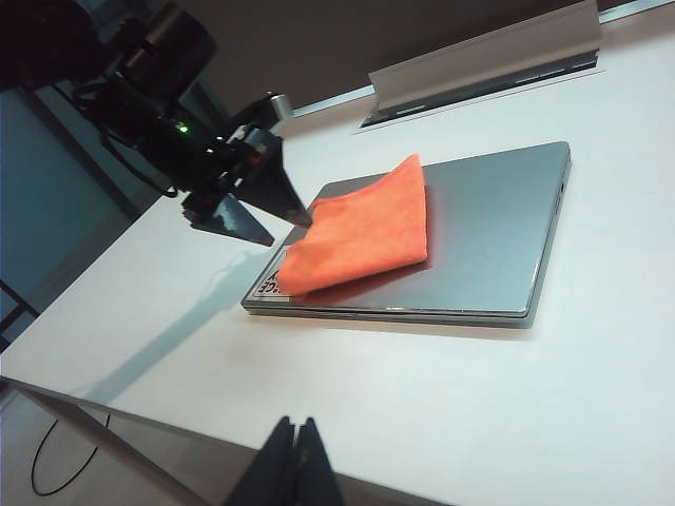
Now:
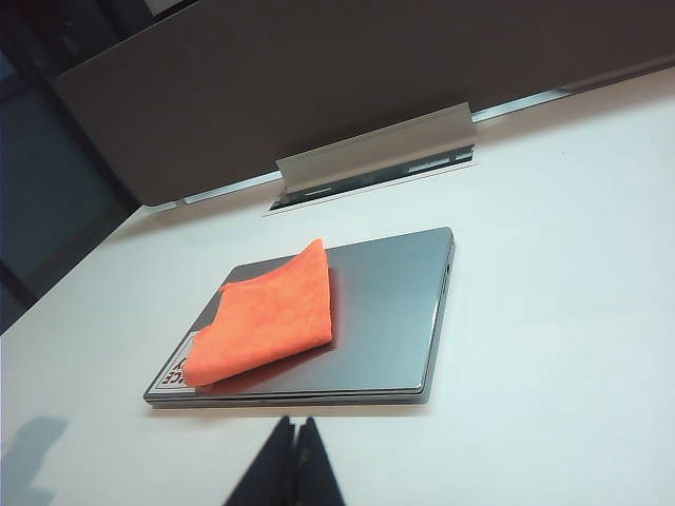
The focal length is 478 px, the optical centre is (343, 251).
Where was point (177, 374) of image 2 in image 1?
[272, 284]
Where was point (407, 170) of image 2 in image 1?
[515, 80]
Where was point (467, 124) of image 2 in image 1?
[593, 25]
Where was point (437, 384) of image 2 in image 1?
[542, 309]
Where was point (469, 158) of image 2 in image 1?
[592, 65]
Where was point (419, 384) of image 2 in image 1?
[523, 308]
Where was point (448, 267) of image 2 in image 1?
[563, 185]
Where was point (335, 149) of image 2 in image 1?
[434, 58]
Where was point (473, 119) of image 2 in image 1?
[600, 19]
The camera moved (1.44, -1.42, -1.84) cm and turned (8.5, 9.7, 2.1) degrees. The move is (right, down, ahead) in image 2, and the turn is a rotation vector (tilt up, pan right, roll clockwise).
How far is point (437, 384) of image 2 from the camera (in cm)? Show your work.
Match in image 1: (542, 309)
Lens distortion: small
Corrected for the turn = (542, 309) rotated by (-8.5, -9.7, -2.1) degrees = (460, 372)
Parallax in x = 460 - 437 = 23 px
Pixels from centre = 460 - 343 = 117 px
Depth = (focal length * move right - pixels from centre * move ahead) / parallax = (478 * 1.44 - 117 * (-1.84)) / 23 = (688.32 - (-215.28)) / 23 = 903.6 / 23 = 39.3 cm
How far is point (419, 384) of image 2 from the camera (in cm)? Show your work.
Match in image 1: (523, 308)
Lens distortion: small
Corrected for the turn = (523, 308) rotated by (-8.5, -9.7, -2.1) degrees = (442, 372)
Parallax in x = 442 - 419 = 23 px
Pixels from centre = 442 - 343 = 99 px
Depth = (focal length * move right - pixels from centre * move ahead) / parallax = (478 * 1.44 - 99 * (-1.84)) / 23 = (688.32 - (-182.16)) / 23 = 870.48 / 23 = 37.8 cm
